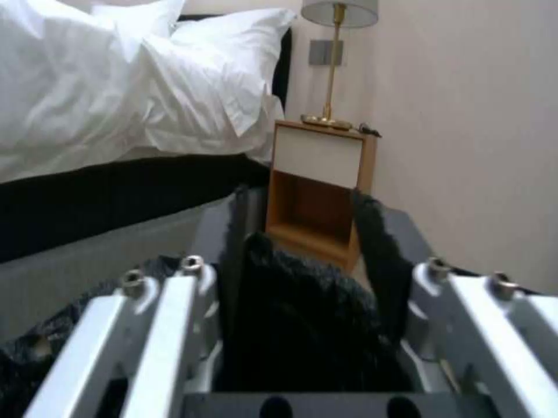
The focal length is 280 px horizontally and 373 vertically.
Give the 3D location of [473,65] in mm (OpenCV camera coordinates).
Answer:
(819, -458, 1176)

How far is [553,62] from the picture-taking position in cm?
106.7

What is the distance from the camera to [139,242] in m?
0.76

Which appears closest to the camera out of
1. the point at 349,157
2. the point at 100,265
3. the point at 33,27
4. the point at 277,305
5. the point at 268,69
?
the point at 277,305

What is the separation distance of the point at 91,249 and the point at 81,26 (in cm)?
35.6

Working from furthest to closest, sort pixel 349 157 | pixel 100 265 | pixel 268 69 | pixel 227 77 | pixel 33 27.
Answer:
pixel 268 69, pixel 349 157, pixel 227 77, pixel 100 265, pixel 33 27

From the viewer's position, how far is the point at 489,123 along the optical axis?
3.848ft

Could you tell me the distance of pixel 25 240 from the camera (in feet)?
1.79

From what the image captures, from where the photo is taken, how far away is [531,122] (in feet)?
3.65

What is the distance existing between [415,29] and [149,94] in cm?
115.8

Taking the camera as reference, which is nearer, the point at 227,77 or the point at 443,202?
the point at 227,77

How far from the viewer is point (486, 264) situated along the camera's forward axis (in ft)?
4.02

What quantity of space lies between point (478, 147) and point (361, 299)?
4.261 feet

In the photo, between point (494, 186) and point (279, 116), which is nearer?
point (494, 186)

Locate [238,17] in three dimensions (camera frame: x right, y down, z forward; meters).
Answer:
(-0.204, -0.731, 1.414)

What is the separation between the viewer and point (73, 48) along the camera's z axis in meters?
0.53

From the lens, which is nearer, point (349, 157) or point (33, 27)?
point (33, 27)

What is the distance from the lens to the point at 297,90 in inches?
59.70

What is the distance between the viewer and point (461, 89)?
3.946 ft

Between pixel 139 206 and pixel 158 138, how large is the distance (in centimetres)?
15.0

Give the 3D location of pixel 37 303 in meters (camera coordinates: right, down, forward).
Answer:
(-0.489, 0.142, 0.568)

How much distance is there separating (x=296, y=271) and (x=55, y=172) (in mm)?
551

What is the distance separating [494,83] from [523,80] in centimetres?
9.1
